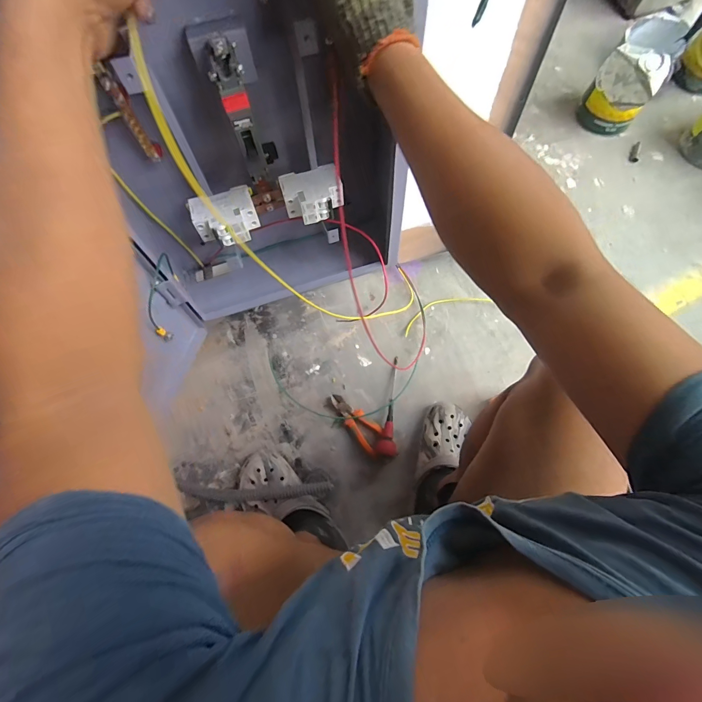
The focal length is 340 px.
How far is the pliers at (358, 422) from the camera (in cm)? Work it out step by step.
Opposite edges: (330, 396), (377, 456)
True span across the view ~ 16.2 cm
Span in pixels = sqrt((377 - 330)**2 + (456 - 396)**2) = 76 px
Depth = focal length * true span / span in pixels = 340 * 16.2 / 76 = 72.5 cm
